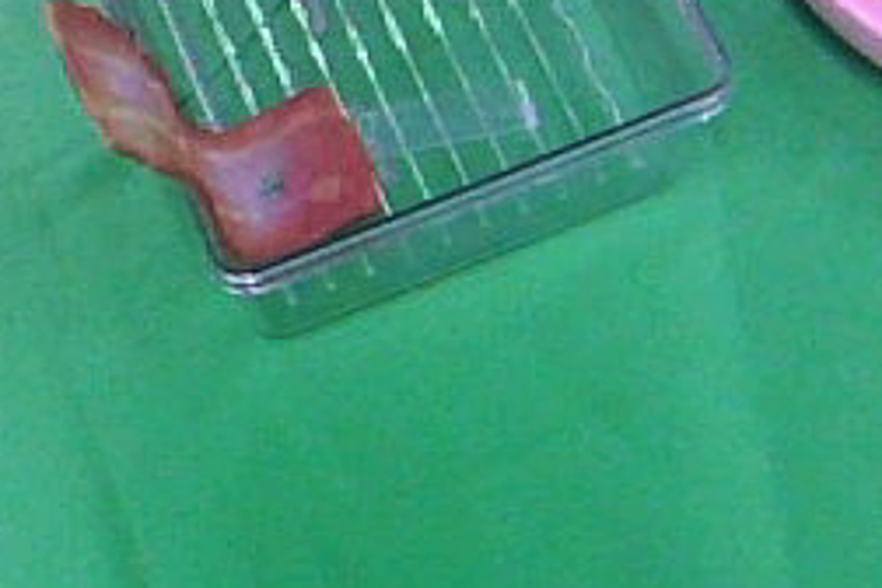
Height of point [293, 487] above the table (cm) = 0.0
